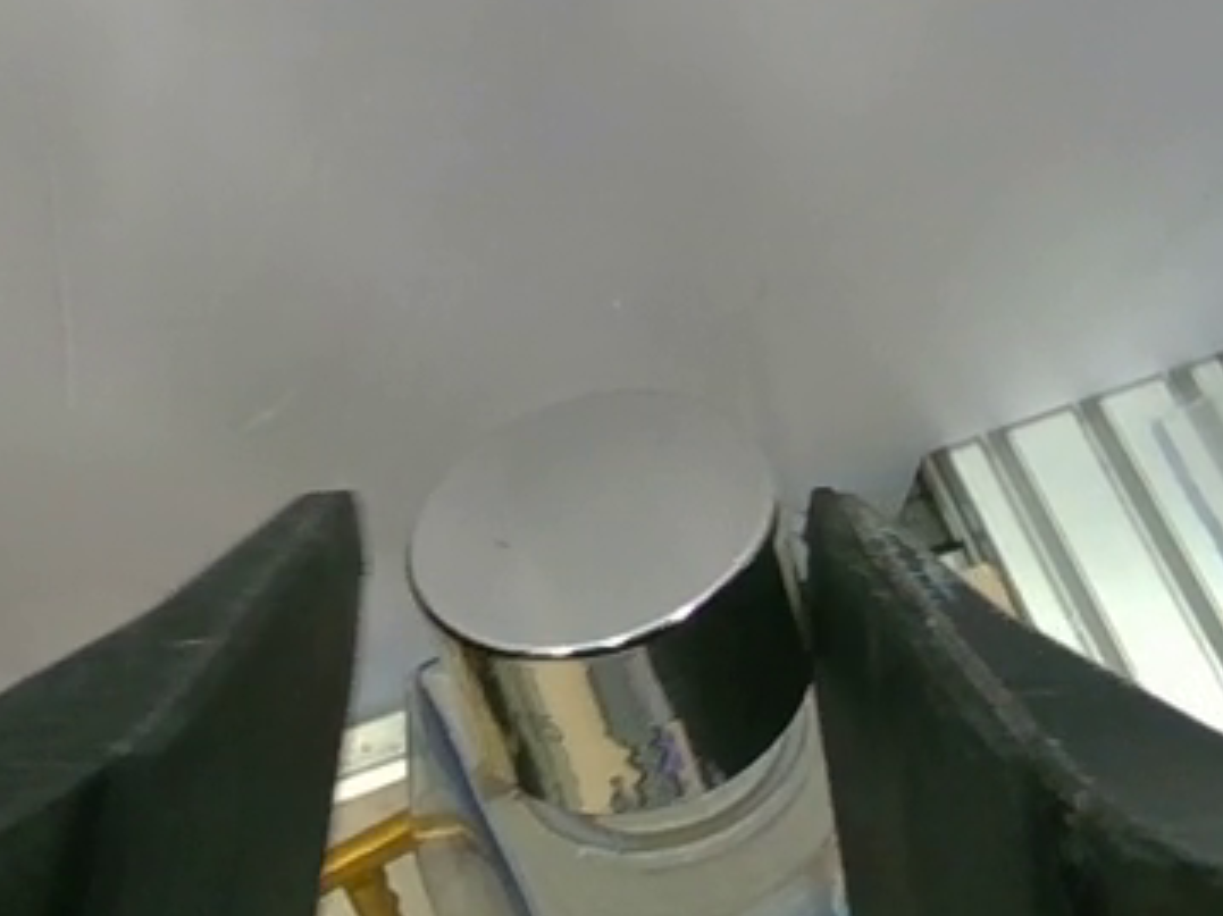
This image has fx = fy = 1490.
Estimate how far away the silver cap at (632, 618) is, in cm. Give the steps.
Real size ≈ 3.8 cm
Endpoints: (536, 412), (712, 788)
Size in the image = √((712 - 536)² + (788 - 412)²) = 415 px
Depth = focal length · real size / size in the image = 1490 · 3.8 / 415 = 13.6 cm
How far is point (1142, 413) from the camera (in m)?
0.429
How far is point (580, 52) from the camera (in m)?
0.211
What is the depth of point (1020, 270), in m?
0.327
